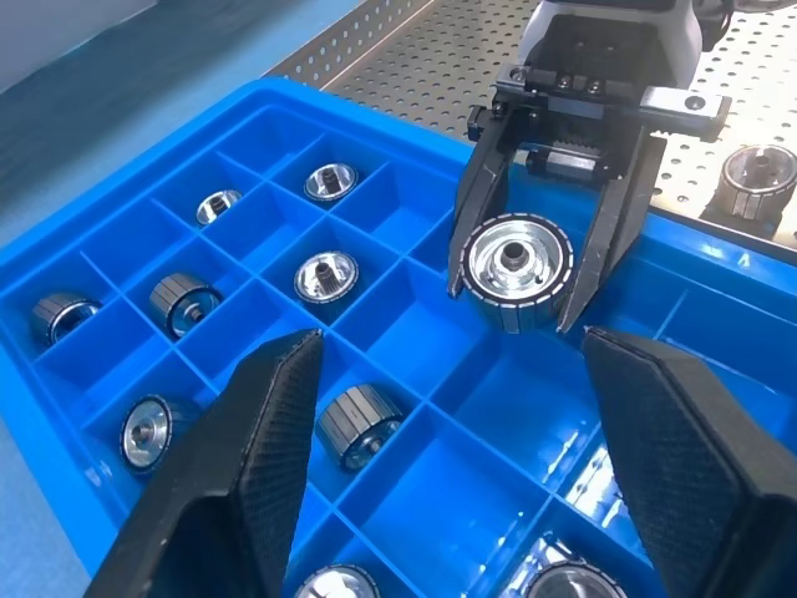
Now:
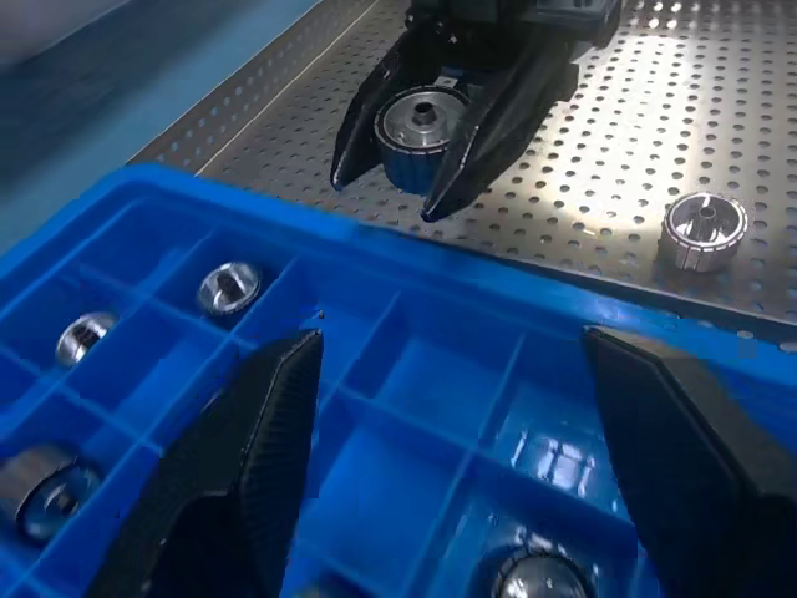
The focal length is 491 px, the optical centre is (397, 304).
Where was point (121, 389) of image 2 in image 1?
[241, 248]
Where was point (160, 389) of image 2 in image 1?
[269, 252]
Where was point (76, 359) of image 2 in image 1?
[209, 221]
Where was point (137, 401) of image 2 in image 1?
[251, 259]
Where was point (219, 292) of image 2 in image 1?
[323, 185]
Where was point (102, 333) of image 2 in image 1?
[229, 204]
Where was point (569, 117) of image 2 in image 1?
hidden
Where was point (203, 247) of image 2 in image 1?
[315, 147]
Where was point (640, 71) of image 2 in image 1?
[747, 30]
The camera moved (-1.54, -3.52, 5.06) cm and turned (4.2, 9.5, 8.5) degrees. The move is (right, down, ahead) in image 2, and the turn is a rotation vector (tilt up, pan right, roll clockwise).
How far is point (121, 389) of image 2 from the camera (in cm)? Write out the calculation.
In image 1: (241, 248)
Lens distortion: small
With the camera's turn undone = (241, 248) rotated by (-4.2, -9.5, -8.5) degrees = (142, 313)
Disparity in y = 313 - 389 = -76 px
Pixels from centre = 313 - 304 = 9 px
Depth = (focal length * move down - pixels from centre * move ahead) / disparity = (491 * (-3.52) - 9 * 5.06) / (-76) = (-1728.32 - 45.54) / (-76) = -1773.86 / (-76) = 23.3 cm
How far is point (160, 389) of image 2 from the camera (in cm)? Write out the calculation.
In image 1: (269, 252)
Lens distortion: small
With the camera's turn undone = (269, 252) rotated by (-4.2, -9.5, -8.5) degrees = (174, 313)
Disparity in y = 313 - 389 = -76 px
Pixels from centre = 313 - 304 = 9 px
Depth = (focal length * move down - pixels from centre * move ahead) / disparity = (491 * (-3.52) - 9 * 5.06) / (-76) = (-1728.32 - 45.54) / (-76) = -1773.86 / (-76) = 23.3 cm
